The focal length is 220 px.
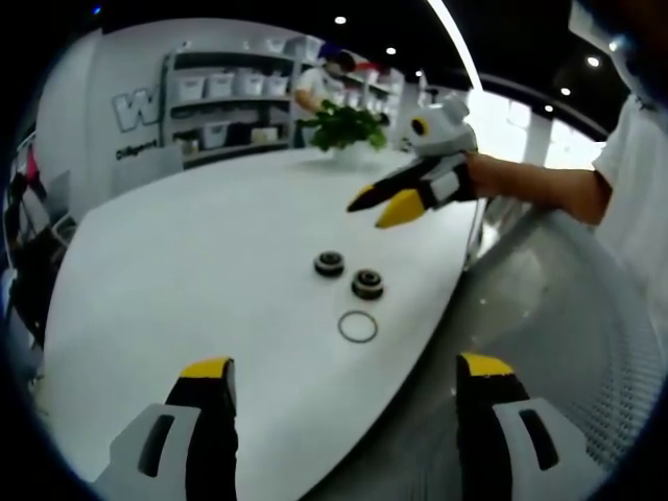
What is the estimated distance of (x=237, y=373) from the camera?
0.175m

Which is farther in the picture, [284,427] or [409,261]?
[409,261]

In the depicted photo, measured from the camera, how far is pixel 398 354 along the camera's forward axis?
212 millimetres

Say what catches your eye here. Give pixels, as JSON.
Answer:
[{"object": "loose black rubber ring", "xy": [357, 328]}]

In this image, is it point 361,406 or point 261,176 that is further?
point 261,176

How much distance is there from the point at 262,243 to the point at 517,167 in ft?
1.340

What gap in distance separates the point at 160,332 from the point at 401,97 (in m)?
5.724

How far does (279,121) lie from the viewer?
2590mm

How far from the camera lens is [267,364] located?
0.617ft

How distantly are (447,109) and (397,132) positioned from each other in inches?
207.75

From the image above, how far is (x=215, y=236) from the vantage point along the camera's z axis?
1.212 ft

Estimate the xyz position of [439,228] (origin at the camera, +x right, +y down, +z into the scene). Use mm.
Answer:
(231, -67, 481)

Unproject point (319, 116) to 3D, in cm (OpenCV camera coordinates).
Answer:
(-8.9, -59.5, 80.6)

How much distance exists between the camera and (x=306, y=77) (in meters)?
1.266

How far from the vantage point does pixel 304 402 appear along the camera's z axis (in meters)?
0.162

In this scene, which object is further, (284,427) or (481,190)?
(481,190)

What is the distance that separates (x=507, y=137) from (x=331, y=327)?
5324 millimetres

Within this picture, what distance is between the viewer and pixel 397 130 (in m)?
4.520
